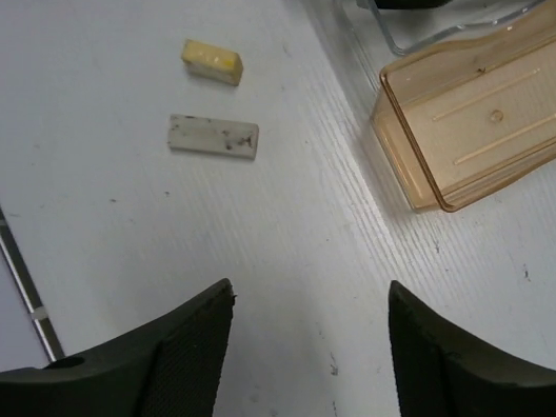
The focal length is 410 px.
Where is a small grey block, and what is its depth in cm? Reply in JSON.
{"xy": [229, 138], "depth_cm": 25.4}
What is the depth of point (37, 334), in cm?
25.8
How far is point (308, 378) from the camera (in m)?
0.264
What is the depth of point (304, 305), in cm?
26.5
